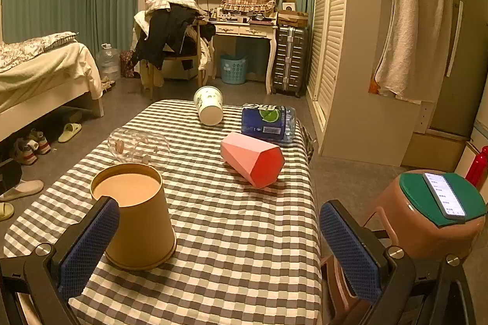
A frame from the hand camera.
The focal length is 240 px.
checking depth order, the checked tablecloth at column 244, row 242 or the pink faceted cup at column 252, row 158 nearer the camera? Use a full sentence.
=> In the comparison between the checked tablecloth and the pink faceted cup at column 252, row 158, the closer to the camera is the checked tablecloth.
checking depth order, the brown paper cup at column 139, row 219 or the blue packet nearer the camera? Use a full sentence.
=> In the comparison between the brown paper cup at column 139, row 219 and the blue packet, the closer to the camera is the brown paper cup.
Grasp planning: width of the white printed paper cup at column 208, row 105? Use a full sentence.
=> From the image, the width of the white printed paper cup at column 208, row 105 is estimated at 0.062 m.
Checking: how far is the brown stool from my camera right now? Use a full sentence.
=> The brown stool sits 0.331 m from the camera.
